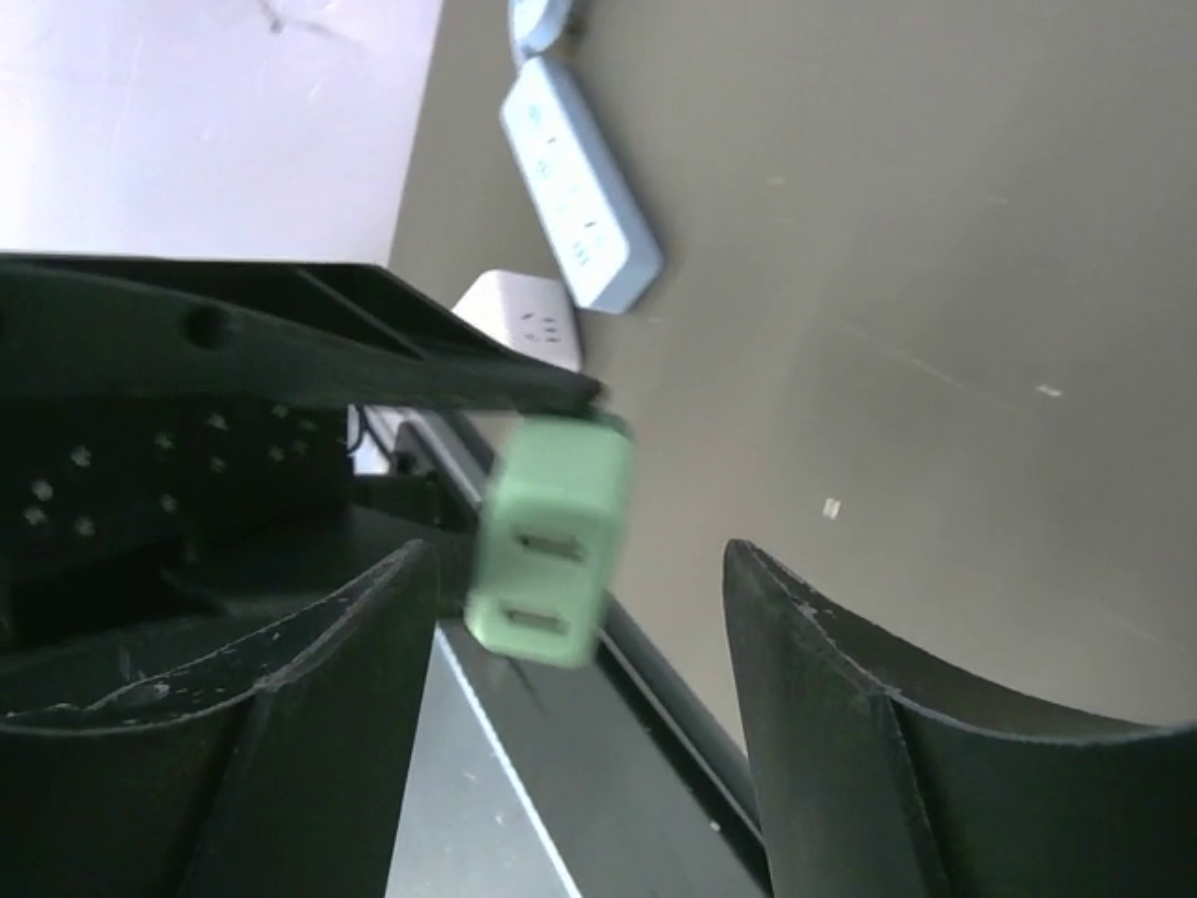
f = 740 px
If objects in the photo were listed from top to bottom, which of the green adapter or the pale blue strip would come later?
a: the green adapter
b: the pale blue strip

a: the green adapter

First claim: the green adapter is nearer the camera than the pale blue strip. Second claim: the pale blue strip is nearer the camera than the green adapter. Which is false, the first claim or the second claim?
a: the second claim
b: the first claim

a: the second claim

